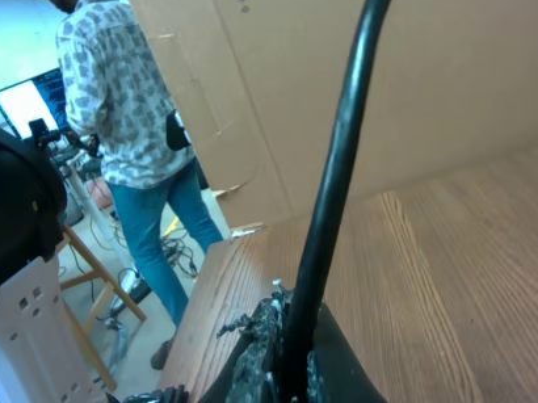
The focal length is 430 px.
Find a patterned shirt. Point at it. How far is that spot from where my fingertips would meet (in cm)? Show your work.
Where the fingertips would meet: pixel (303, 321), depth ≈ 9.5 cm
Patterned shirt: pixel (118, 105), depth ≈ 152.8 cm
Ahead = object depth - fingertip depth = 152.8 - 9.5 = 143.3 cm
Right of the fingertips ≈ -66.5 cm
Down from the fingertips ≈ -24.6 cm
Distance = sqrt(ahead^2 + right^2 + down^2) = sqrt(143.3^2 + (-66.5)^2 + (-24.6)^2) = 159.9 cm
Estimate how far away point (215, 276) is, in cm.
83.7
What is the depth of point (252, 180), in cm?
91.7
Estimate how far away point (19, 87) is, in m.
2.533
